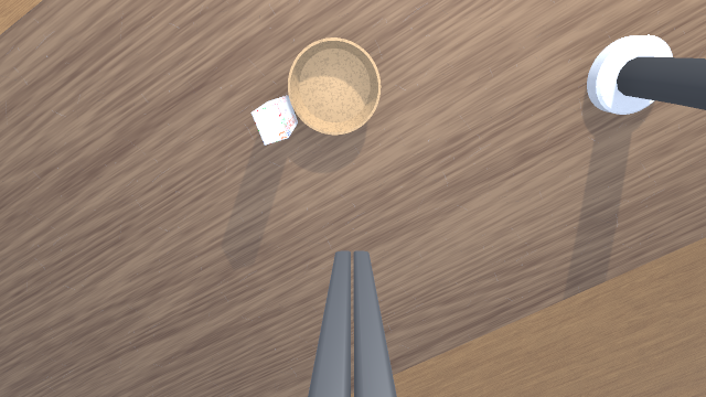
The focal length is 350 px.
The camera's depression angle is 67 degrees.
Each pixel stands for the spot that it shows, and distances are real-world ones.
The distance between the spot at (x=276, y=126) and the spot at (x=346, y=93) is 0.112 metres.
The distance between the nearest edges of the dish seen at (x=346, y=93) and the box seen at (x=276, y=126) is 0.005 metres.
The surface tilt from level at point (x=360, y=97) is 0 degrees.
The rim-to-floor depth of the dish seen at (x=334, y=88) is 0.021 metres.
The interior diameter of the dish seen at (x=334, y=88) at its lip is 0.101 metres.
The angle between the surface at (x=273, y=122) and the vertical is 90 degrees.
